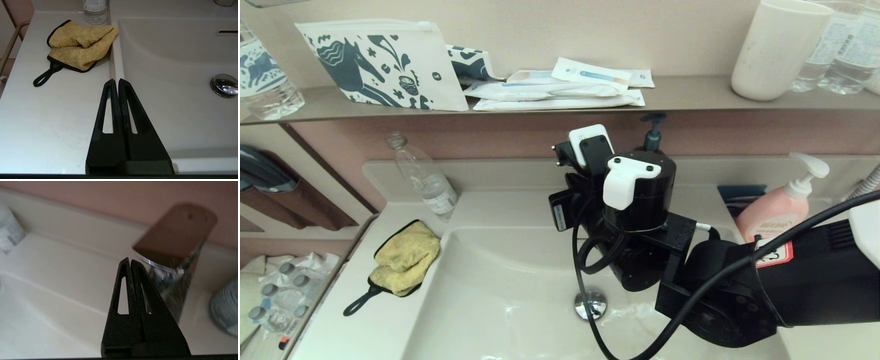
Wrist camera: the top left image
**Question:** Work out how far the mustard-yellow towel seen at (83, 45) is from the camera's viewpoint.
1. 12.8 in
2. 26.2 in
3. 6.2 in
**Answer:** 1. 12.8 in

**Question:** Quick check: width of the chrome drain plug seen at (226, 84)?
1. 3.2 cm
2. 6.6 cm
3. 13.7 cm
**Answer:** 2. 6.6 cm

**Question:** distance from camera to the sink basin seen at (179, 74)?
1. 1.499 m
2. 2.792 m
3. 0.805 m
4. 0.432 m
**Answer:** 4. 0.432 m

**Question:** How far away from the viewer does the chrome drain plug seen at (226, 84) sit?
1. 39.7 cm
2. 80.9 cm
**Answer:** 1. 39.7 cm

